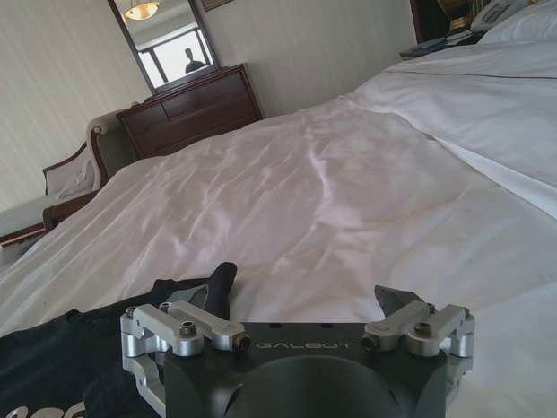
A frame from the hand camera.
Query: Is the shirt at (46, 379) nearer to the point the photo was taken from than point (464, 161)? True or false?
Result: true
Query: I want to know how far point (190, 67) is from the camera.
Result: Estimated at 3.207 m.
Query: Which one is farther, camera-wise: point (411, 251) or point (361, 50)?
Result: Point (361, 50) is deeper.
Query: For this image, determine the depth of point (117, 249).
Result: I'd say 0.724 m.
